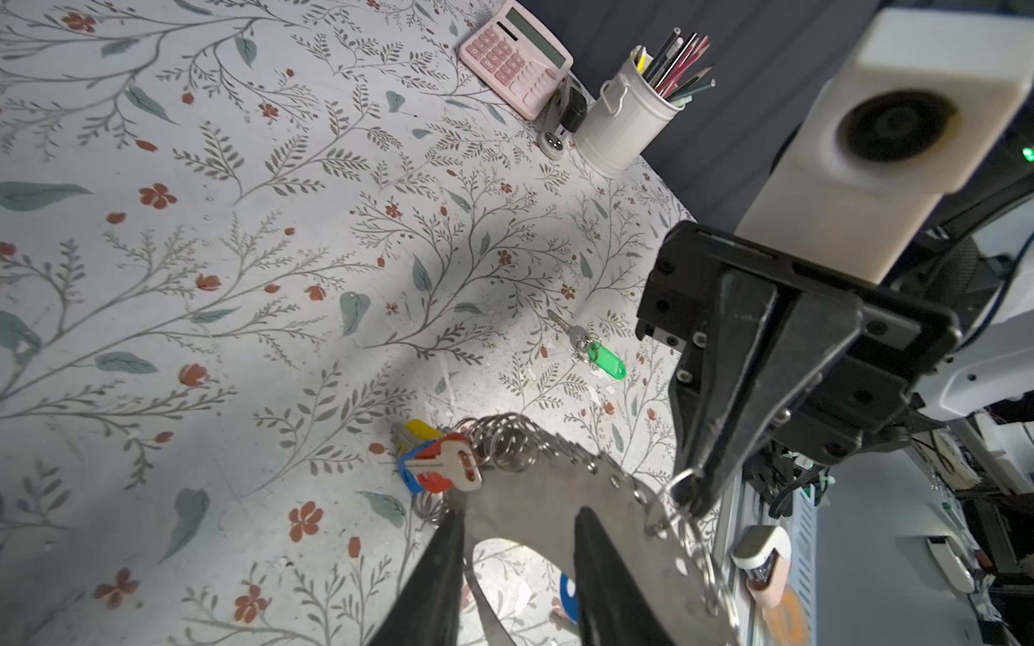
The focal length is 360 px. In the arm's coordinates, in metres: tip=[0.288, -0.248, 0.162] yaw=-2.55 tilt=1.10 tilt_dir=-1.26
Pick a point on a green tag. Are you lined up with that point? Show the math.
Green tag: pixel (601, 355)
Where the gripper would land, going straight down: (388, 554)
Error right in the picture ≈ 0.178 m
Error up in the picture ≈ 0.160 m
Picture right, in the arm's axes = (cos(yaw), sin(yaw)) = (cos(-2.55), sin(-2.55)) = (-0.830, -0.558)
Picture up, in the arm's axes = (-sin(yaw), cos(yaw)) = (0.558, -0.830)
Move = error right × picture right + error up × picture up = 0.178 × (-0.830, -0.558) + 0.160 × (0.558, -0.830) = (-0.058, -0.232) m
New position = tip + move = (0.288, -0.248) + (-0.058, -0.232) = (0.230, -0.480) m
Length of the move = √((-0.058)² + (-0.232)²) = 0.239 m
Lined up (within 0.02 m)? 0.239 ≥ 0.02, so no
